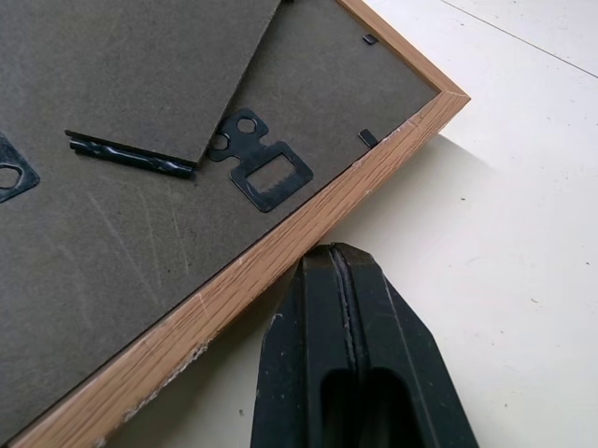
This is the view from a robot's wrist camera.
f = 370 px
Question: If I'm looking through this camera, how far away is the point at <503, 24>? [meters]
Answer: Depth: 0.216 meters.

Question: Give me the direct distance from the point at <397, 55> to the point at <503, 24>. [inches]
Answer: The distance is about 5.2 inches.

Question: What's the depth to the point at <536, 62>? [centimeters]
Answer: 19.5 centimeters from the camera.

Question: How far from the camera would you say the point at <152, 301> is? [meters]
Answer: Somewhere near 0.079 meters.

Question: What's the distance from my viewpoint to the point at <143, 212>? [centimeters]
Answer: 8.8 centimeters or so.

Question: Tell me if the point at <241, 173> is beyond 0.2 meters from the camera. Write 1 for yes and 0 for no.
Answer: 0

